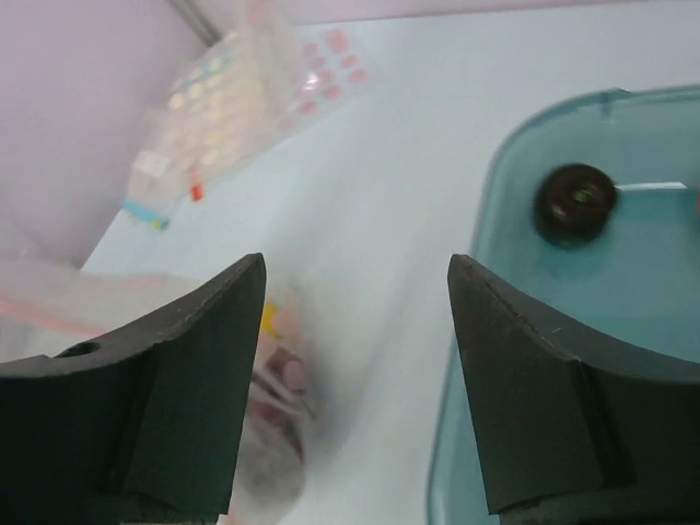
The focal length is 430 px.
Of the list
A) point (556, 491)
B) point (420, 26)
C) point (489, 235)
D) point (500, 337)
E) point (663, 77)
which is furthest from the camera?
point (420, 26)

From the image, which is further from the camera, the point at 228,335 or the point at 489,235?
the point at 489,235

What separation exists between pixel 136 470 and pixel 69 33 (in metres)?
0.80

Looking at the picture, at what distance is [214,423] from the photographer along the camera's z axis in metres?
0.10

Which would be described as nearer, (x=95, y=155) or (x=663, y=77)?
(x=663, y=77)

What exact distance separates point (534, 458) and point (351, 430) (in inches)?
12.59

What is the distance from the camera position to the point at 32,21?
2.092 feet

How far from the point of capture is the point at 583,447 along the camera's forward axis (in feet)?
0.21

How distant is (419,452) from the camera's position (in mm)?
339

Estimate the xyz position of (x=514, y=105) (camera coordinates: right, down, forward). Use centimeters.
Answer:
(19.3, -14.2, 49.7)

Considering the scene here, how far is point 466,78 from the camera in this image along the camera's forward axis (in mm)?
553

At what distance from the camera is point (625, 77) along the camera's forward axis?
45.6 cm

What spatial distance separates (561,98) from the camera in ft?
1.55

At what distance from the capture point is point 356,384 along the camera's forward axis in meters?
0.39

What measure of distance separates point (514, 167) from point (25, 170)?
710 millimetres

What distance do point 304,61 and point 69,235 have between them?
0.50m

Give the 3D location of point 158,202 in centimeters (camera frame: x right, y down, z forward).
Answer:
(-30.0, -4.0, 67.1)

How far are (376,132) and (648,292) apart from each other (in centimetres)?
35.8

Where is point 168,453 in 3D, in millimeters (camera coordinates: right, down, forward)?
(-35, 44, 79)

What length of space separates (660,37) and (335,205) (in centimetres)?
40.2

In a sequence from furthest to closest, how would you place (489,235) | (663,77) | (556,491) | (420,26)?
(420,26)
(663,77)
(489,235)
(556,491)

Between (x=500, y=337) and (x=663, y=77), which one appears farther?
(x=663, y=77)

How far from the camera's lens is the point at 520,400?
88mm
